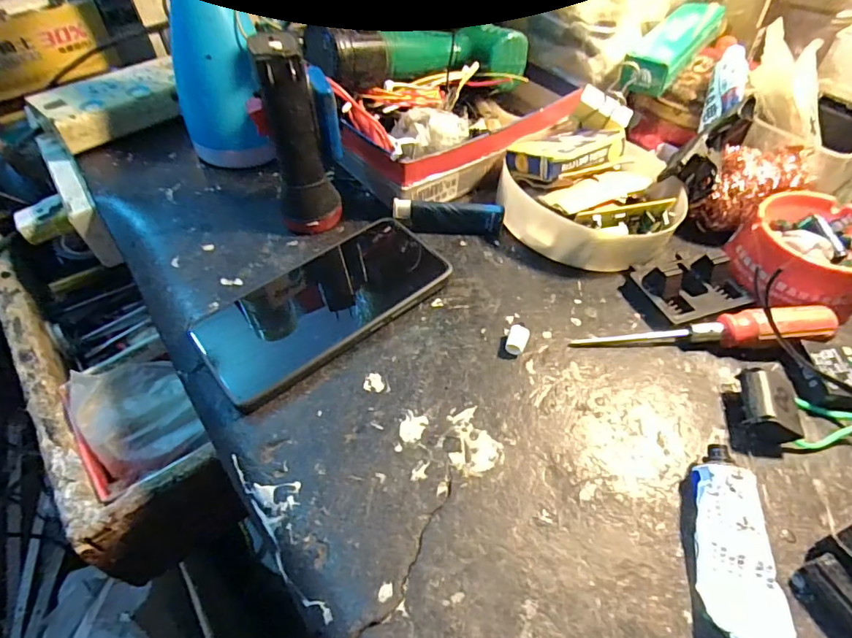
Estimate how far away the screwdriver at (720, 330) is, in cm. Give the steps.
Edges: (572, 340), (838, 321)
Real size parallel to the image plane ≈ 16.3 cm
Size in the image = √((838 − 572)² + (340 − 321)²) = 267 px
Focal length ≈ 480 px
Depth = focal length × real size / size in the image = 480 × 16.3 / 267 = 29.3 cm
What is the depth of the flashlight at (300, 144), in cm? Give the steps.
Edges: (276, 31), (317, 233)
Real size parallel to the image plane ≈ 14.0 cm
Size in the image = √((317 − 276)² + (233 − 31)²) = 206 px
Depth = focal length × real size / size in the image = 480 × 14.0 / 206 = 32.6 cm
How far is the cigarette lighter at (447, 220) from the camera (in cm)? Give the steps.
Edges: (392, 214), (502, 221)
Real size parallel to the image plane ≈ 8.2 cm
Size in the image = √((502 − 392)² + (221 − 214)²) = 110 px
Depth = focal length × real size / size in the image = 480 × 8.2 / 110 = 35.8 cm
